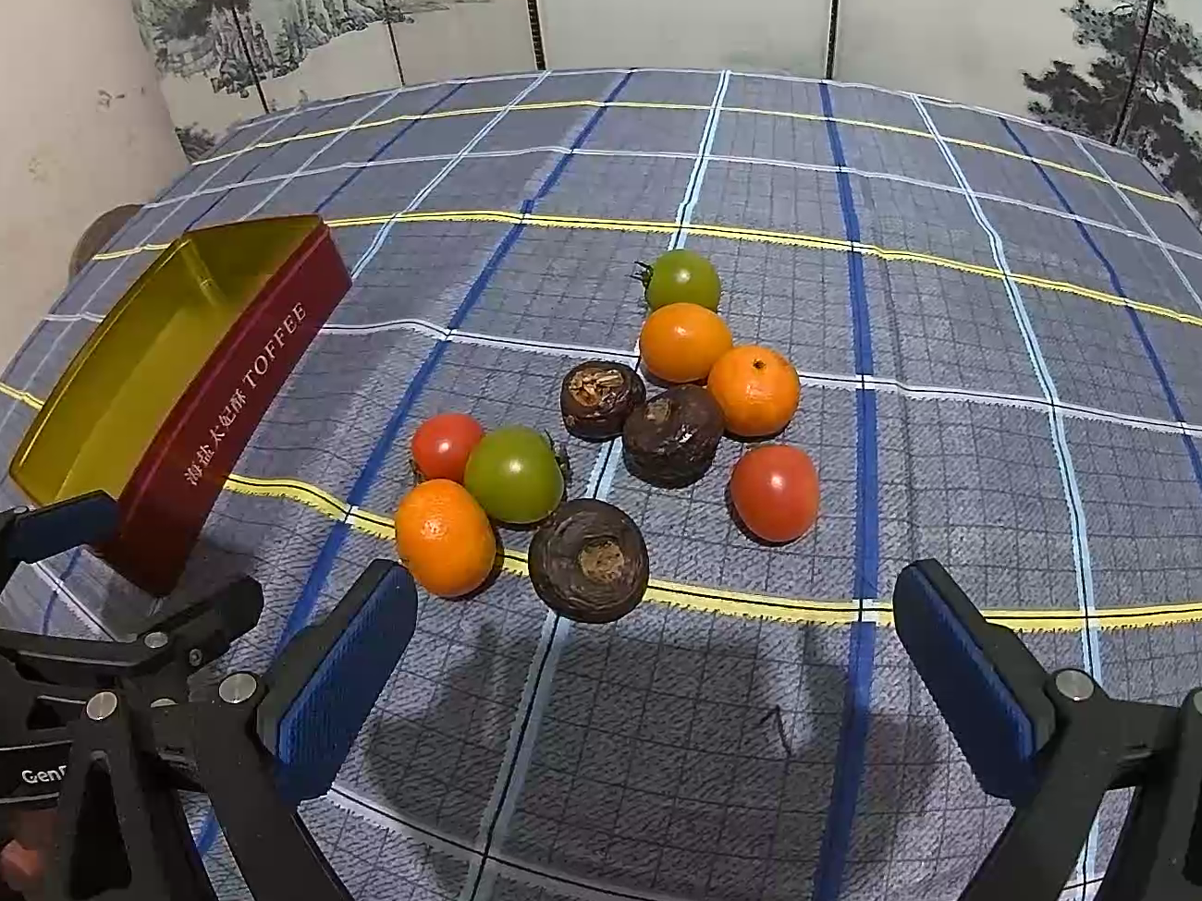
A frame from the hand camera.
On the horizontal interval spanning the centers of the dark brown wrinkled fruit @ (x=589, y=553) and the red tomato @ (x=774, y=482), which end, left or right, is the red tomato @ (x=774, y=482) at?
right
Which direction, left or right, is a sideways-moving arm going if it passes over the dark brown wrinkled fruit @ (x=589, y=553) before the red tomato @ (x=774, y=482)?
right
